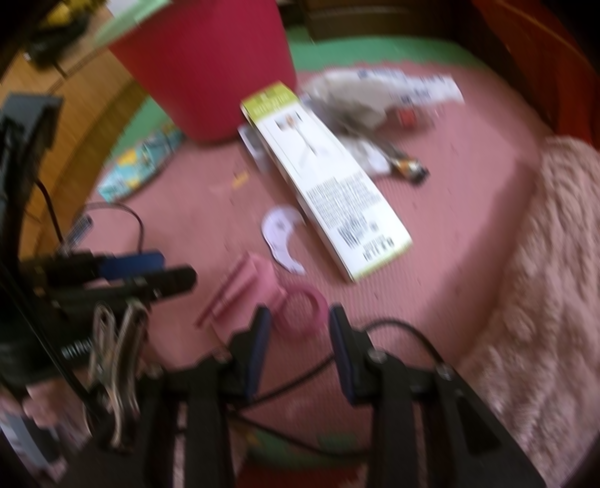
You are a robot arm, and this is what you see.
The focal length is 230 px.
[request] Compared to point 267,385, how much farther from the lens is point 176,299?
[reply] 5.5 centimeters.
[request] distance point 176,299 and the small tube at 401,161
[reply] 27.7 centimeters.
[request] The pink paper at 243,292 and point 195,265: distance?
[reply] 10.2 centimeters.
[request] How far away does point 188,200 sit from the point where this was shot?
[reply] 28.0 centimeters.
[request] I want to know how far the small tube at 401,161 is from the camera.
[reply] 19.1 centimeters.
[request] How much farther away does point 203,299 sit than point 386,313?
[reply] 4.8 centimeters.
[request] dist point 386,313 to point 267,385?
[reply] 11.8 centimeters.
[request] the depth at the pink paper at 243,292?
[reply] 17.0 centimeters.
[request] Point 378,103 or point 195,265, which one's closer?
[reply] Point 378,103.
